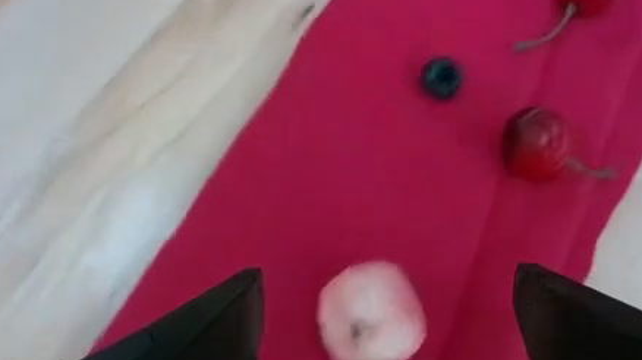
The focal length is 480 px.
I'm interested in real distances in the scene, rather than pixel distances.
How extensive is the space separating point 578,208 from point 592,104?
0.144 ft

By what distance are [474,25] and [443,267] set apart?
0.095m

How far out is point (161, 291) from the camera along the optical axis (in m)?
0.142

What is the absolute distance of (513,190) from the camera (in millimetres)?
167

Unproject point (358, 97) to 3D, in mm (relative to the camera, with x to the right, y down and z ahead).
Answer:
(13, -29, 170)

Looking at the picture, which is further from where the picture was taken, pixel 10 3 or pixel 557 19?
pixel 557 19

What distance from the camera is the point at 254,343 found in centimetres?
9.6

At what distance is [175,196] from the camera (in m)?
0.159

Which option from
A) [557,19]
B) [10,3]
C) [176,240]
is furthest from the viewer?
[557,19]

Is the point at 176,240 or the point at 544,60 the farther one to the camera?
the point at 544,60

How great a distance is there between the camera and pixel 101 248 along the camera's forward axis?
151mm

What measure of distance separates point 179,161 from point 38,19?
7.0cm

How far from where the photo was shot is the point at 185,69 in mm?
171

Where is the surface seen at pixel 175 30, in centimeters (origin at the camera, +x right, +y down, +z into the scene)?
(-5.2, -5.4, 17.5)

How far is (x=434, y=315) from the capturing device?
151mm

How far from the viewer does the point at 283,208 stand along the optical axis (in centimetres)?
15.5

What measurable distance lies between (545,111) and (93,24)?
161 mm

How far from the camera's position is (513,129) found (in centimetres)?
16.4

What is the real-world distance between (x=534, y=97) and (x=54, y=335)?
0.183 meters

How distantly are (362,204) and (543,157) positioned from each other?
64 mm

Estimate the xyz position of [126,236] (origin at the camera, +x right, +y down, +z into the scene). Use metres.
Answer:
(-0.062, 0.018, 0.153)

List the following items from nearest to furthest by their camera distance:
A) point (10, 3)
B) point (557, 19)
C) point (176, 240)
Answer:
point (176, 240) → point (10, 3) → point (557, 19)

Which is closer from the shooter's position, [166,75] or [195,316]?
[195,316]
